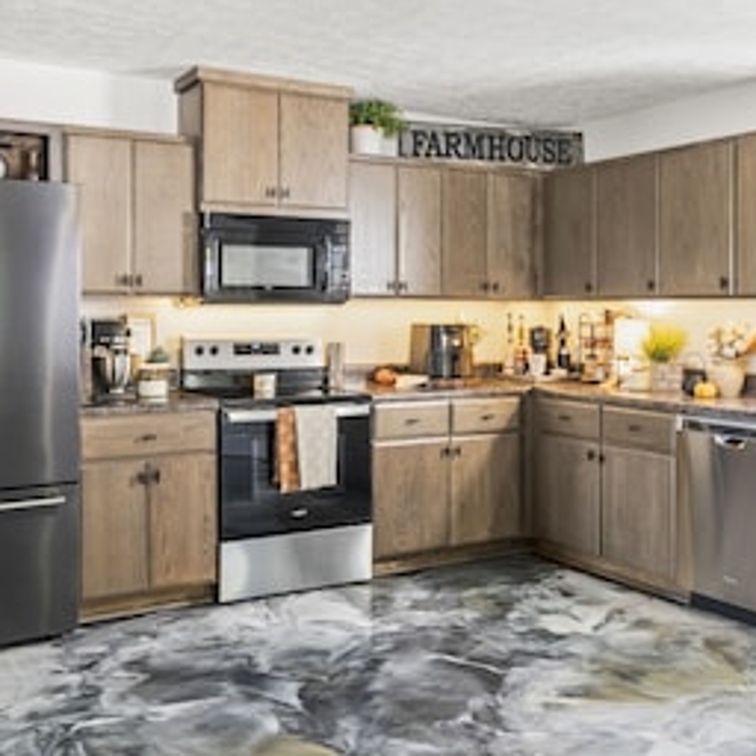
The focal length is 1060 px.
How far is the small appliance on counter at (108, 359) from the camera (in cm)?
482.0
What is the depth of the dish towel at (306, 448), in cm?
477.3
